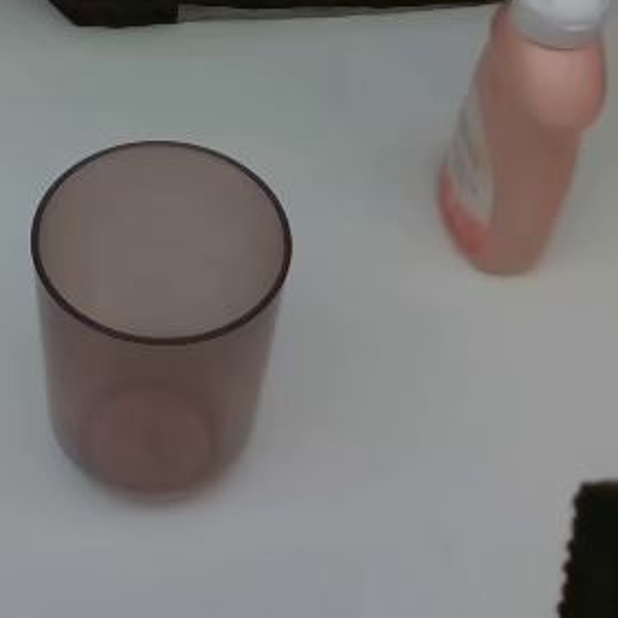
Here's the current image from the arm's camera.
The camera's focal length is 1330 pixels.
(1) If the mauve cup tows the pink bottle near x=539, y=80 behind it, which way is the pair heading in the image, right or left? Answer in JSON.
Solution: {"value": "left"}
(2) Would denying that the mauve cup is to the right of the pink bottle near x=539, y=80 be a mistake? Answer in JSON.
Solution: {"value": "no"}
(3) Scanning the photo from top to bottom, which of the pink bottle near x=539, y=80 or the mauve cup would you reach first? Answer in JSON.
Solution: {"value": "the pink bottle"}
(4) After mirroring the image top-to-bottom, which would appear higher, the mauve cup or the pink bottle near x=539, y=80? Answer in JSON.
Solution: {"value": "the mauve cup"}
